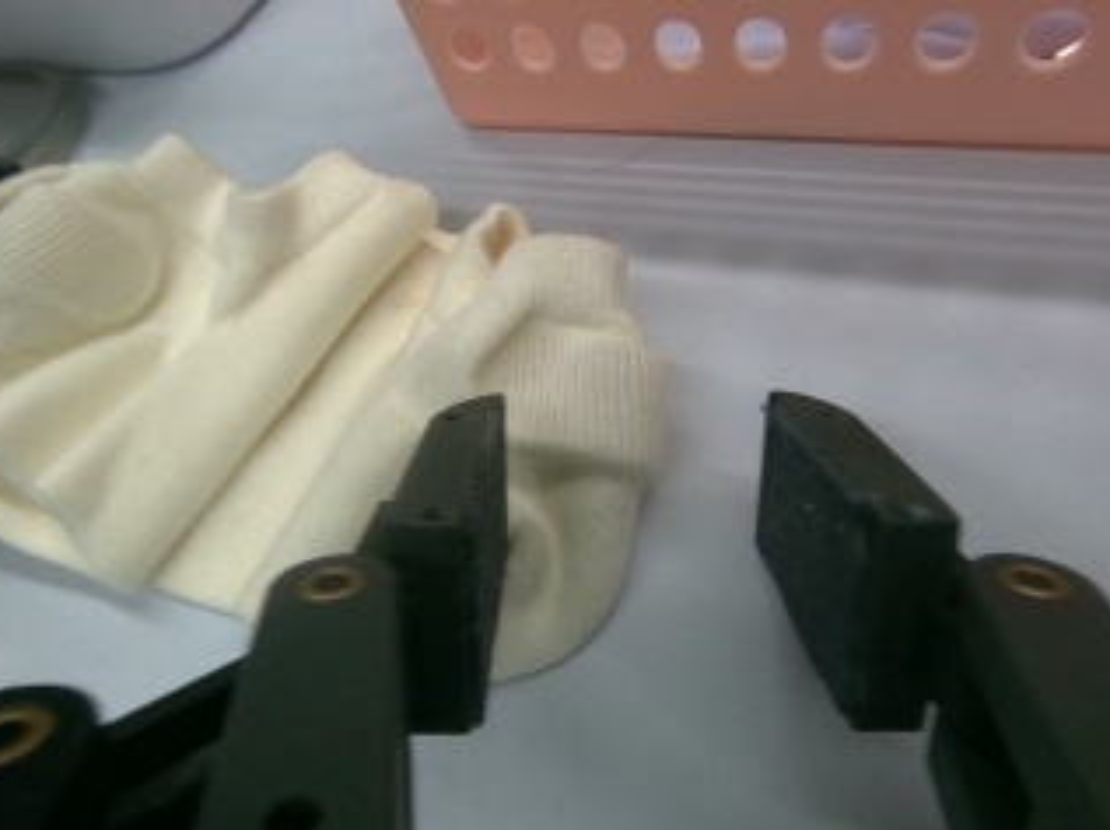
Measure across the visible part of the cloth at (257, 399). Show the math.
True size ≈ 8.0 cm
Edge pixels: (208, 604), (316, 158)
Apparent size = sqrt((316 - 208)^2 + (604 - 158)^2) = 459 px
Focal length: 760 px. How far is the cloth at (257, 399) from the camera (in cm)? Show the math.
Depth = focal length * true size / apparent size = 760 * 8.0 / 459 = 13.2 cm
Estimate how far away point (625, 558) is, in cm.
11.0
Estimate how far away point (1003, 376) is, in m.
0.112
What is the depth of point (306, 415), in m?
0.135
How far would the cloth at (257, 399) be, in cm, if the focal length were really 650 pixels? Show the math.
Depth = focal length * true size / apparent size = 650 * 8.0 / 459 = 11.3 cm
